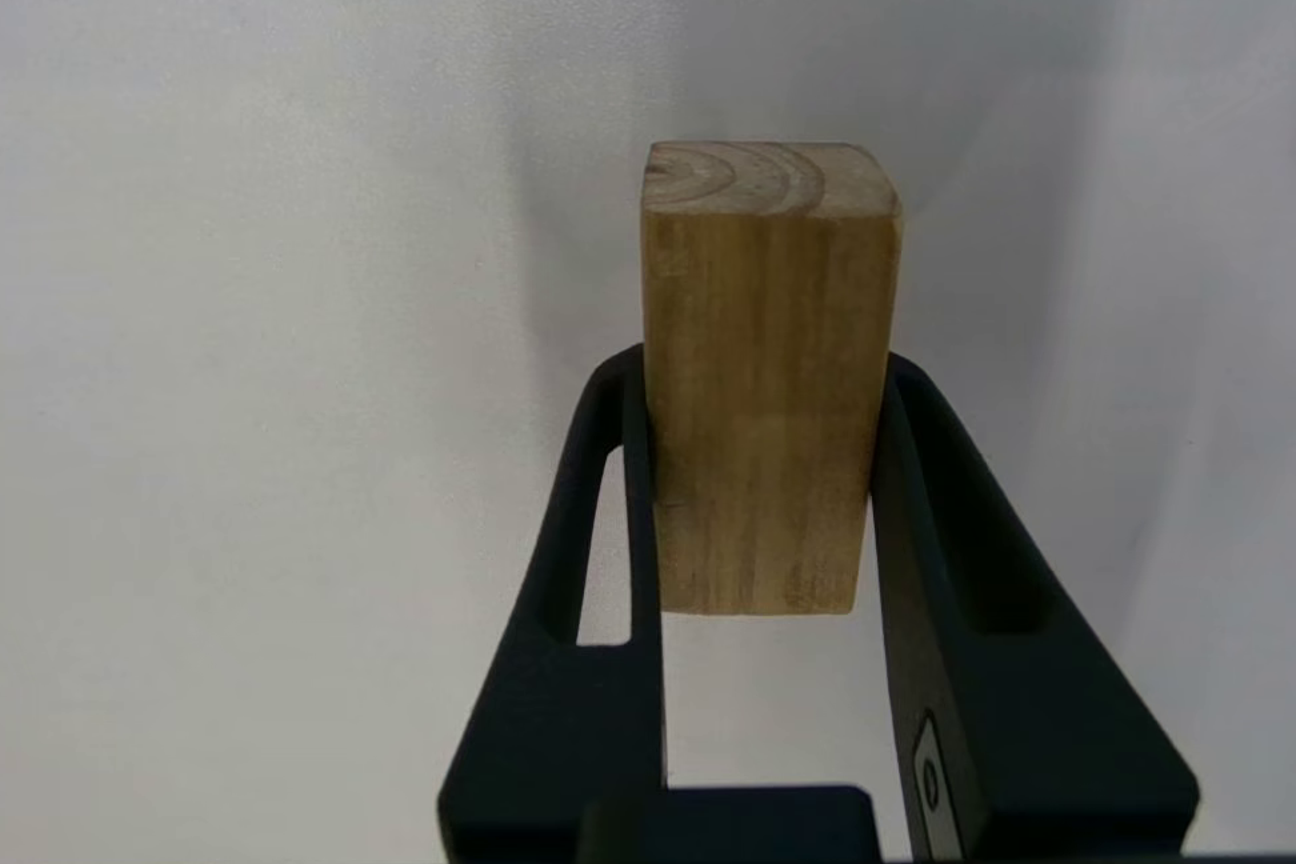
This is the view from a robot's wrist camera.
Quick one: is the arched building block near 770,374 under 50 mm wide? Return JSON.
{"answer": true}
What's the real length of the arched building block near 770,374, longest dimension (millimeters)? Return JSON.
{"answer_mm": 63}
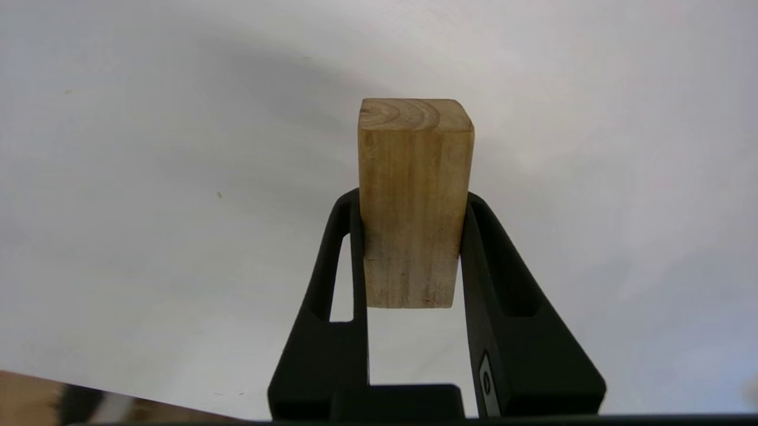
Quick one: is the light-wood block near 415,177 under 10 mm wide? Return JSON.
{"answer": false}
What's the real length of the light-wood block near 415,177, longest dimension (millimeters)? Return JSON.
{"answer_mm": 63}
